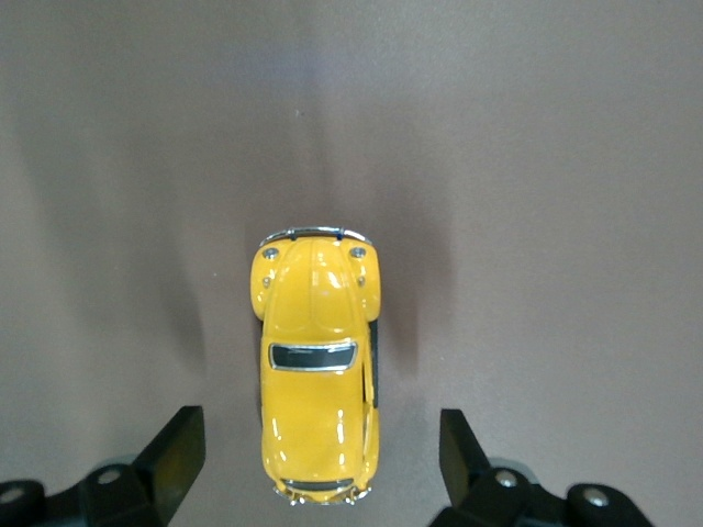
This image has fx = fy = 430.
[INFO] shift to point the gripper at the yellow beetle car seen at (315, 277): 0.002 m to the left, then 0.058 m up
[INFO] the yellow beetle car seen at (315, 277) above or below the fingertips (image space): above
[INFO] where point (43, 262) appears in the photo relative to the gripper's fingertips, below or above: above
